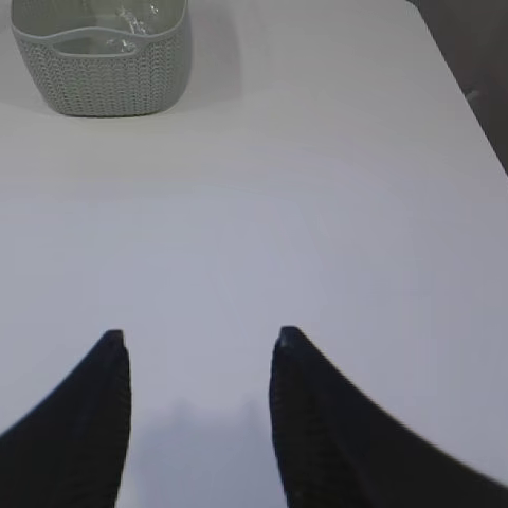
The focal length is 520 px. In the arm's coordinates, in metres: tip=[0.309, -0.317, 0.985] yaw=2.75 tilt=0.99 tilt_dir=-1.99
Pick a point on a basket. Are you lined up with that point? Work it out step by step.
Basket: at (101, 79)
Spot straight below the gripper: (179, 478)
Gap right in the image ≈ -0.071 m
Gap up in the image ≈ 0.314 m
Image right, in the arm's axes = (cos(yaw), sin(yaw)) = (cos(2.75), sin(2.75)) = (-0.924, 0.382)
Image up, in the arm's axes = (-sin(yaw), cos(yaw)) = (-0.382, -0.924)
Move = gap right × image right + gap up × image up = -0.071 × (-0.924, 0.382) + 0.314 × (-0.382, -0.924) = (-0.054, -0.317) m
Goal = tip + move = (0.309, -0.317) + (-0.054, -0.317) = (0.255, -0.634) m
Distance to move = √((-0.054)² + (-0.317)²) = 0.322 m
Lined up (within 0.02 m)? 0.322 ≥ 0.02, so no
